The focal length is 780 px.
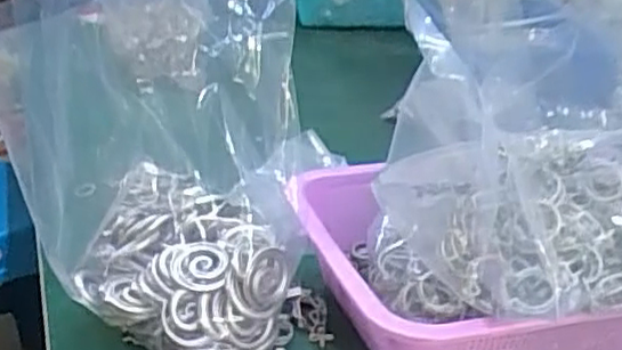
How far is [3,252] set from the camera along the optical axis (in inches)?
45.71

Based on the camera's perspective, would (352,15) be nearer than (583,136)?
No

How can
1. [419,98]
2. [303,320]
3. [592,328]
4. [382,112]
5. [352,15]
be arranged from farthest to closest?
[352,15]
[382,112]
[303,320]
[592,328]
[419,98]

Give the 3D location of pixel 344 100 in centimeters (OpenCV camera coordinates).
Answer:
(4.1, -9.2, 96.7)

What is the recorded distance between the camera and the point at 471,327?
0.43m

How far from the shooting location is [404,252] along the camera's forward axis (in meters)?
0.50

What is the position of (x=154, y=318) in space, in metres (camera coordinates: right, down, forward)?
(-0.098, 0.090, 0.487)

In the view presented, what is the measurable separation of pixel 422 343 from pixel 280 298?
10.9 cm

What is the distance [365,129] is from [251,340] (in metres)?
0.49

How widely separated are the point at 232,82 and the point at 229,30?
0.04 m

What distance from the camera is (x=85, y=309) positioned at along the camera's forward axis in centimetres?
54.1

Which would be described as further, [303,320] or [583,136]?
[303,320]

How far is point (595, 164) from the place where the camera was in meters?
0.48

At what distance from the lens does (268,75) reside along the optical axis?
51.1 centimetres

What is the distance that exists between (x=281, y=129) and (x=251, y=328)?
0.422ft

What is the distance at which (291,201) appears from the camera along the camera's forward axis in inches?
20.60

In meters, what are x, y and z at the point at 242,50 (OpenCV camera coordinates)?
(-0.043, -0.078, 0.487)

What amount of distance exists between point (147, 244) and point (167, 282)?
0.04 m

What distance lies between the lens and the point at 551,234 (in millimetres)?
440

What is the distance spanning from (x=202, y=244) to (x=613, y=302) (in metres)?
0.25

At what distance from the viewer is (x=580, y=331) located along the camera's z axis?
1.509 ft

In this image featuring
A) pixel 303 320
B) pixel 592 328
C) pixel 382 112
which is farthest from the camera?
pixel 382 112

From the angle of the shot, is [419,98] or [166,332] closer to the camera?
[419,98]
